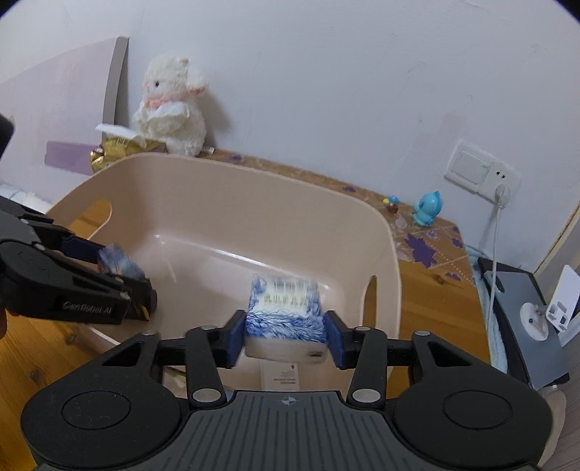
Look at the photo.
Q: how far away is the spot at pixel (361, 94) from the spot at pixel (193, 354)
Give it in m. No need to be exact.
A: Around 0.50m.
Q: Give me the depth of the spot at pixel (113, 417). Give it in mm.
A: 42mm from the camera.
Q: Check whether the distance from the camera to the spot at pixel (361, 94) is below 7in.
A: No
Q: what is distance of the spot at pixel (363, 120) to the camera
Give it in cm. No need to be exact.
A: It's roughly 45cm from the lens.
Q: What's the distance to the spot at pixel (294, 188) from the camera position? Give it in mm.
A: About 260mm.
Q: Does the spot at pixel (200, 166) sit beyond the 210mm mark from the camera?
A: Yes
